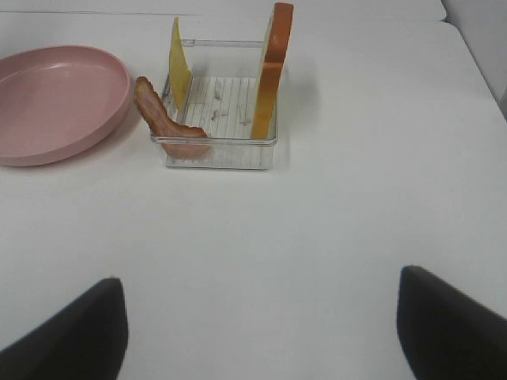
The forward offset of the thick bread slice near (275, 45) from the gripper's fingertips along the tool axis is 14 inches.
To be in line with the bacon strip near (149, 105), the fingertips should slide 4 inches left.
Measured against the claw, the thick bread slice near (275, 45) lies right.
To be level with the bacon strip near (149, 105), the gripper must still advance 13 inches.
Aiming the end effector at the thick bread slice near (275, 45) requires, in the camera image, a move up.
